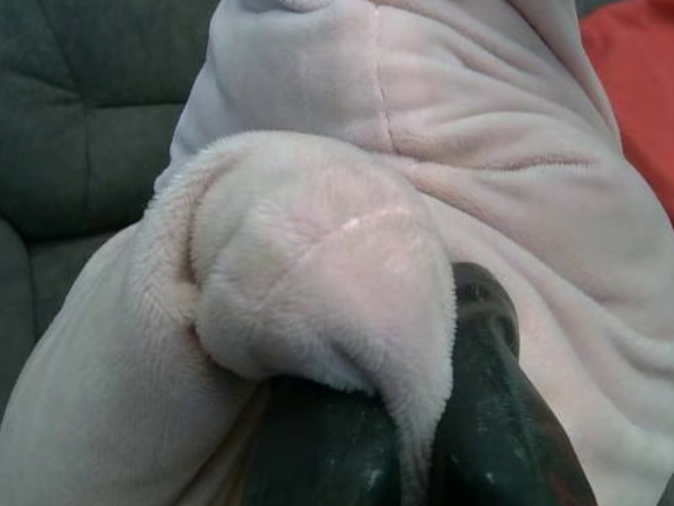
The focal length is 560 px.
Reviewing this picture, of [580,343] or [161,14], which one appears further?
[161,14]

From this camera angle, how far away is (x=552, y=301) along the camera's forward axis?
4.46 inches

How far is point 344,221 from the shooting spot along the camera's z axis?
0.197ft

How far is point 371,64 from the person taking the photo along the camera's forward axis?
12.3 centimetres

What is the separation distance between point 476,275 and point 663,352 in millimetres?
63

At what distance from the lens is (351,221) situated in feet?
0.197

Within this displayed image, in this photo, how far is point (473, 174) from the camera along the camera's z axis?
0.118 meters

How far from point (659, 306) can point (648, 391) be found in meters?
0.021

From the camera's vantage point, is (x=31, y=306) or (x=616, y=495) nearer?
(x=616, y=495)

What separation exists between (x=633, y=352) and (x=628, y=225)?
0.097 ft

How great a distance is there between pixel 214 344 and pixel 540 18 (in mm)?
125

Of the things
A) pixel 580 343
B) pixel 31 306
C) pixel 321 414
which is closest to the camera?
pixel 321 414

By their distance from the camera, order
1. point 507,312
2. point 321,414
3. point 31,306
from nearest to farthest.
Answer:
point 321,414 → point 507,312 → point 31,306

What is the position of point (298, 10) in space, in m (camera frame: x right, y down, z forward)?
(-0.009, -0.058, 0.132)

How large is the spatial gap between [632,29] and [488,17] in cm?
76.7

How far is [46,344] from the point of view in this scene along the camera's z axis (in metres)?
0.101

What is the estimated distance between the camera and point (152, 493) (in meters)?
0.081

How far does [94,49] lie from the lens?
1.635 ft

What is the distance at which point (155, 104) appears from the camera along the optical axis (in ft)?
1.792

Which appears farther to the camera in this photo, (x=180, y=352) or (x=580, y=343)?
(x=580, y=343)

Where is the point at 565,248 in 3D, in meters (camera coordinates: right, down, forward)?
(0.051, -0.001, 0.120)

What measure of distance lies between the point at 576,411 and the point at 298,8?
0.109 meters

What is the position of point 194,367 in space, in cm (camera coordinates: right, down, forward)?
(-1.7, 1.4, 6.6)
